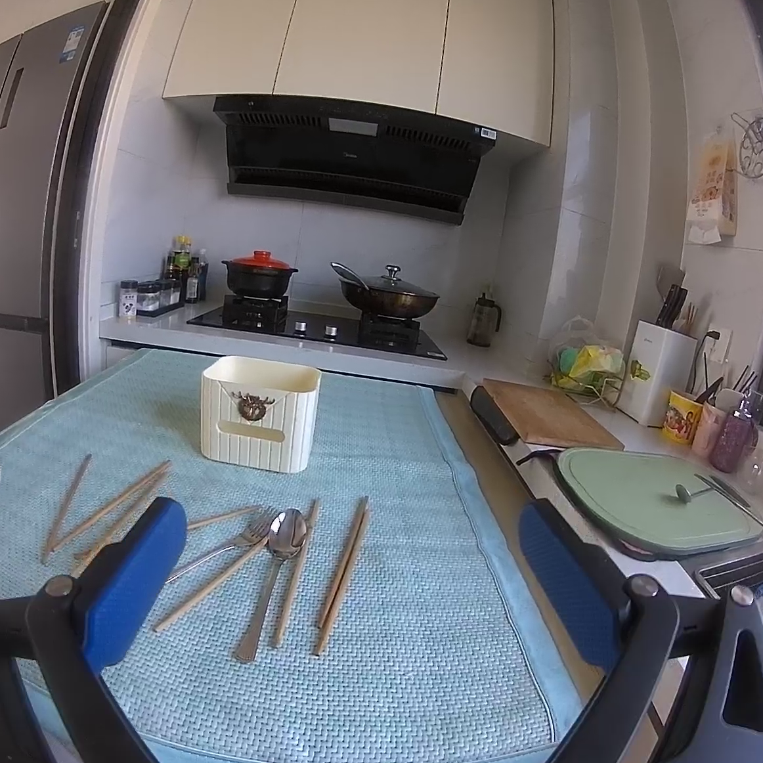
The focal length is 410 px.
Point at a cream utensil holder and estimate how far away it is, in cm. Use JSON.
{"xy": [257, 407], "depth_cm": 53.0}
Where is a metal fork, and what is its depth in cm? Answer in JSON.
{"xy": [257, 532], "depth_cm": 41.2}
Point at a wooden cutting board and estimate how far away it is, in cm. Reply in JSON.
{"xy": [545, 416], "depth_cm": 69.1}
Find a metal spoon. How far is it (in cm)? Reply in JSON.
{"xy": [289, 526], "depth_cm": 42.0}
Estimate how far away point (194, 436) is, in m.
0.591
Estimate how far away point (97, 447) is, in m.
0.497
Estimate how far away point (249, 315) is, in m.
1.213
